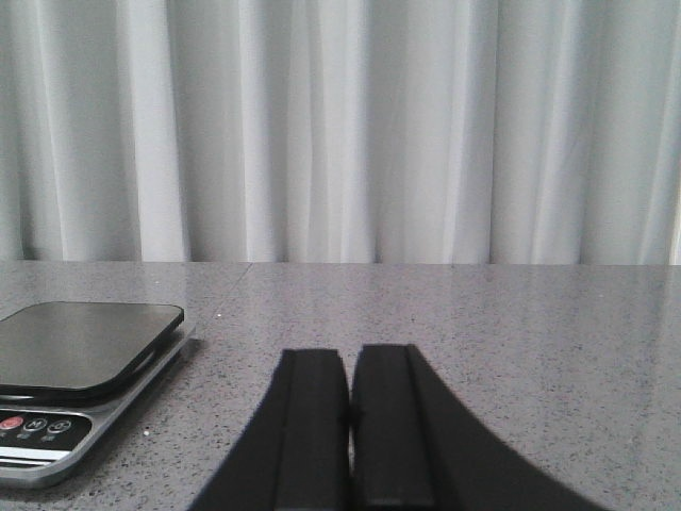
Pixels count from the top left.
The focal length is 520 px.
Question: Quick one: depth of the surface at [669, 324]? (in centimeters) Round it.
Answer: 51 cm

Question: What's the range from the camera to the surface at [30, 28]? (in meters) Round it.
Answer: 0.70 m

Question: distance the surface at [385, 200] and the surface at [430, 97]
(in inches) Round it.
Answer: 6 in

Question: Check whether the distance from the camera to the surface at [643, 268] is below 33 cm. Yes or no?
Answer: No

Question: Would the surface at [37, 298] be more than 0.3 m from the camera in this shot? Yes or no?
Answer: Yes

